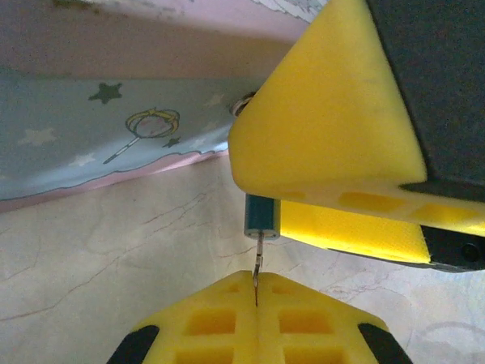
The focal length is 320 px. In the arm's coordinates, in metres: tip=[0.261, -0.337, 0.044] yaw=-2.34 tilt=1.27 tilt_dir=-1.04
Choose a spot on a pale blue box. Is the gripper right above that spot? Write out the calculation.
Pale blue box: at (97, 137)
Spot straight below the gripper: (257, 290)
Gap right in the image ≈ -0.056 m
Gap up in the image ≈ 0.020 m
Image right, in the arm's axes = (cos(yaw), sin(yaw)) = (cos(-2.34), sin(-2.34)) = (-0.696, -0.718)
Image up, in the arm's axes = (-sin(yaw), cos(yaw)) = (0.718, -0.696)
Move = gap right × image right + gap up × image up = -0.056 × (-0.696, -0.718) + 0.020 × (0.718, -0.696) = (0.053, 0.026) m
Target = tip + move = (0.261, -0.337) + (0.053, 0.026) = (0.314, -0.311) m
Length of the move = √(0.053² + 0.026²) = 0.059 m
Lined up (within 0.02 m)? 0.059 ≥ 0.02, so no
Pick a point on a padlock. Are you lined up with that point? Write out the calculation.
Padlock: at (261, 216)
Spot straight below the gripper: (257, 290)
Gap right in the image ≈ -0.007 m
Gap up in the image ≈ 0.017 m
Image right, in the arm's axes = (cos(yaw), sin(yaw)) = (cos(-2.34), sin(-2.34)) = (-0.696, -0.718)
Image up, in the arm's axes = (-sin(yaw), cos(yaw)) = (0.718, -0.696)
Move = gap right × image right + gap up × image up = -0.007 × (-0.696, -0.718) + 0.017 × (0.718, -0.696) = (0.017, -0.007) m
Target = tip + move = (0.261, -0.337) + (0.017, -0.007) = (0.278, -0.344) m
Length of the move = √(0.017² + (-0.007)²) = 0.018 m
Lined up (within 0.02 m)? 0.018 < 0.02, so yes
